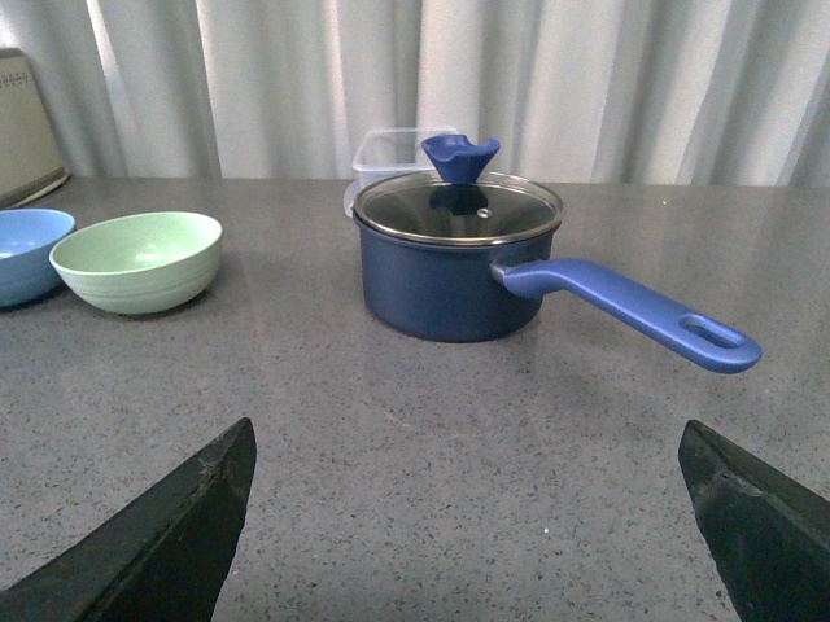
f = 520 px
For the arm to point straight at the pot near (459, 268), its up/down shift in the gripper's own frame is 82 millimeters down.
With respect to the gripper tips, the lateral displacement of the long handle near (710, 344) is 124 millimeters to the right.
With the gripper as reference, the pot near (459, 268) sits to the right.
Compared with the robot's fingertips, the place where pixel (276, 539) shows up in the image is lower.
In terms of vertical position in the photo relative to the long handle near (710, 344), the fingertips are further down.
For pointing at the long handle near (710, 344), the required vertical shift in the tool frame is down.
